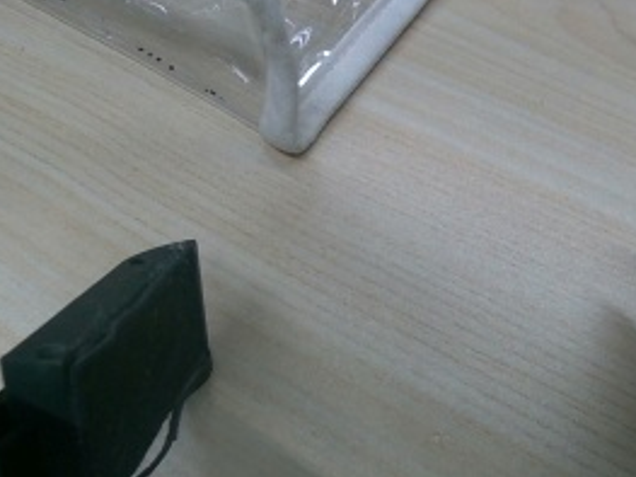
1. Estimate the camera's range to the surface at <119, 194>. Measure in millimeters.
122
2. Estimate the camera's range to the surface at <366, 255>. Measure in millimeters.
109
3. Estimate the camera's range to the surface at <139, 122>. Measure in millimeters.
132
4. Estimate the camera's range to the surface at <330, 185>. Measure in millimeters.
118
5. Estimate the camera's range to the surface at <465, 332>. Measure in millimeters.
99
